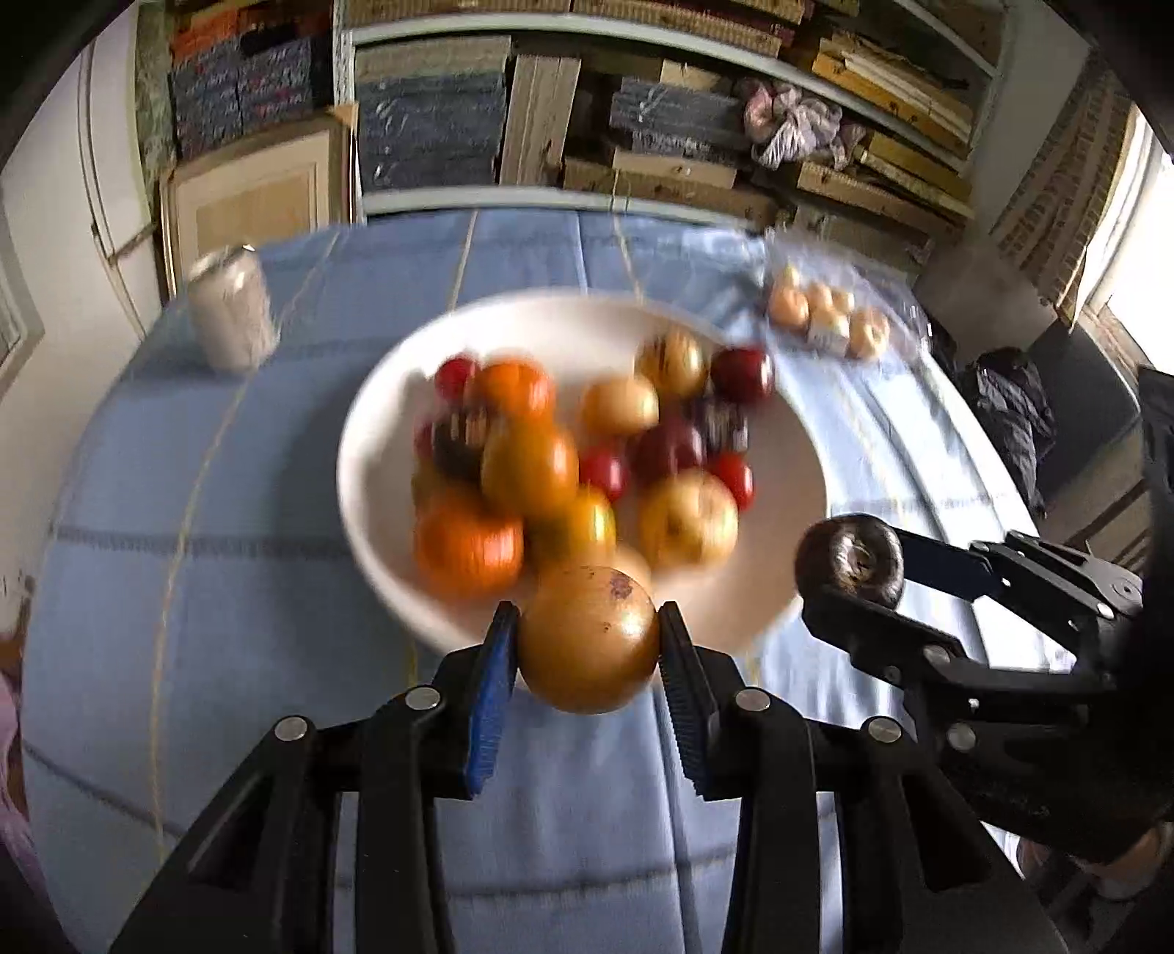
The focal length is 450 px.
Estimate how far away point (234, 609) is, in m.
0.17
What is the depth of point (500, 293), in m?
0.34
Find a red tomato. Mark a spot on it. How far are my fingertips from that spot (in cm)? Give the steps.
Where the fingertips would meet: pixel (589, 617), depth: about 13.1 cm
Red tomato: pixel (727, 465), depth: about 21.9 cm
Ahead = object depth - fingertip depth = 21.9 - 13.1 = 8.8 cm
Right of the fingertips: about 6.9 cm
Down from the fingertips: about -5.2 cm
Total distance = sqrt(ahead^2 + right^2 + down^2) = sqrt(8.8^2 + 6.9^2 + (-5.2)^2) = 12.3 cm
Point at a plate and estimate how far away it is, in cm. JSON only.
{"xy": [580, 336], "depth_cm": 29.3}
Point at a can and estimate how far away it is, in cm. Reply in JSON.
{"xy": [234, 326], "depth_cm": 22.7}
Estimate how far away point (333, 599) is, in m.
0.19
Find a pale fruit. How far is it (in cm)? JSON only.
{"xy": [588, 634], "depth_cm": 10.3}
